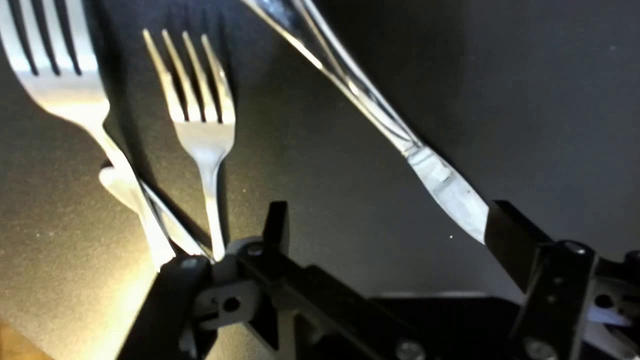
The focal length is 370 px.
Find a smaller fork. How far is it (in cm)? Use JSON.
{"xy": [205, 130], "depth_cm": 15.2}
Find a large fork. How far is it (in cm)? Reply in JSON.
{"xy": [65, 89], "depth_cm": 11.9}
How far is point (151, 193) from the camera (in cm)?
17.3
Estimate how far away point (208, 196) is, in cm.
17.4
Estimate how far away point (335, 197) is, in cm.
18.4
